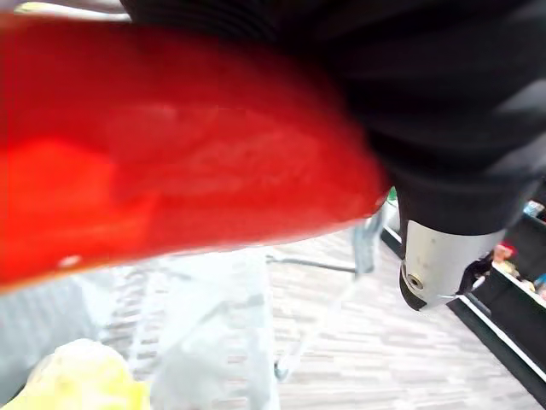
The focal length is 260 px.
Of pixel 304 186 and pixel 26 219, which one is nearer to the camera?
pixel 26 219

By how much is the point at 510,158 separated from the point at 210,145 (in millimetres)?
62

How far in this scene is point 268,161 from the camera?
2.66 inches

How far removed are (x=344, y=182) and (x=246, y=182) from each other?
2.9 cm

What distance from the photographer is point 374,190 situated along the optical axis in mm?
82

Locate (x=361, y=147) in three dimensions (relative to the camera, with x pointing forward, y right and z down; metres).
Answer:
(0.074, 0.023, -0.019)

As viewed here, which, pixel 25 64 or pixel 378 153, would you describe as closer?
pixel 25 64

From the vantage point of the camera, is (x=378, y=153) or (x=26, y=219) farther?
(x=378, y=153)

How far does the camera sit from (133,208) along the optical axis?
2.41 inches

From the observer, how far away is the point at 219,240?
0.073 meters

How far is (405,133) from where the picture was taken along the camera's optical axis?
5.6cm

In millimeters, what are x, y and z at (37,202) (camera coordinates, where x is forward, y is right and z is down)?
(52, -49, -2)

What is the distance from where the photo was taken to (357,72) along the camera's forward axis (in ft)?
0.183

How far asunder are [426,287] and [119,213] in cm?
10.2

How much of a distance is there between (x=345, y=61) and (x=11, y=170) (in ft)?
0.232

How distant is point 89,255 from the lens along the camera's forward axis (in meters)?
0.062

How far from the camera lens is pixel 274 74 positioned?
0.064 meters

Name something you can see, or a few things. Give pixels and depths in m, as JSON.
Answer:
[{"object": "orange carrot", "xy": [171, 155], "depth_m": 0.059}]
